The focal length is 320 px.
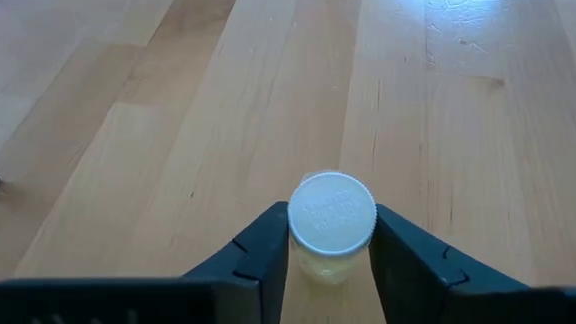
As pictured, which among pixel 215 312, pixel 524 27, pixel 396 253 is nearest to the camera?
pixel 215 312

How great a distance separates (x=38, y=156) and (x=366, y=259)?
18.8cm

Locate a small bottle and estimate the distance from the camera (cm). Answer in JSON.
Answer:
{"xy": [331, 220], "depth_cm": 9.4}

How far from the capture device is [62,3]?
258mm

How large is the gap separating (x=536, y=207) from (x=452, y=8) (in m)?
0.157

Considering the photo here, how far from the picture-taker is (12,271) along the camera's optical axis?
0.156 metres

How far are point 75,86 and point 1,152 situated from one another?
0.056 meters

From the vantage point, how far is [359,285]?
0.142 m

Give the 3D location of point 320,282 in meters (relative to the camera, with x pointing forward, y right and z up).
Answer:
(0.144, 0.015, -0.054)

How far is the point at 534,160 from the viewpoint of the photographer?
167mm

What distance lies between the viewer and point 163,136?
18.9cm

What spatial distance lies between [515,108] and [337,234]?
0.161 meters

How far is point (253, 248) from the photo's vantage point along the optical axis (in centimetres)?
7.3

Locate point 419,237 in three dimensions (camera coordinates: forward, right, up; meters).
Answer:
(0.075, 0.031, -0.018)

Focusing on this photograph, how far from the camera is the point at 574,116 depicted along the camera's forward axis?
7.06 inches

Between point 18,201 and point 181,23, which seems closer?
point 18,201

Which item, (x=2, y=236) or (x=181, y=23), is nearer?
(x=2, y=236)

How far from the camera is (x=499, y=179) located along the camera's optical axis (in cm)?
16.3
